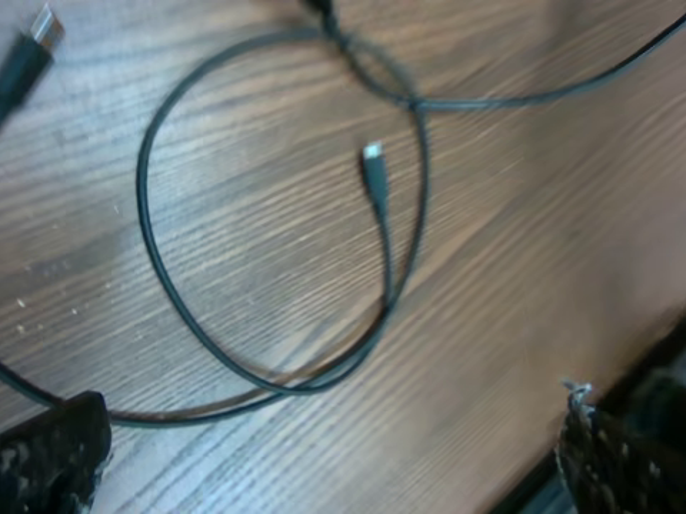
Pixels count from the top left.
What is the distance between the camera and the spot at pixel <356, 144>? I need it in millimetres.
about 258 mm
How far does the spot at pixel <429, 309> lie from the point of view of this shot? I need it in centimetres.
about 29.5 cm
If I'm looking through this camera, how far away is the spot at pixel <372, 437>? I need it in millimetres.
about 284 mm
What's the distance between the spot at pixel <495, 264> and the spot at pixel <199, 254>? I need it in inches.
about 7.8 in
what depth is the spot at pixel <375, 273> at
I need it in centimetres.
about 27.3 cm
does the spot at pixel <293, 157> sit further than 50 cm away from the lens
no
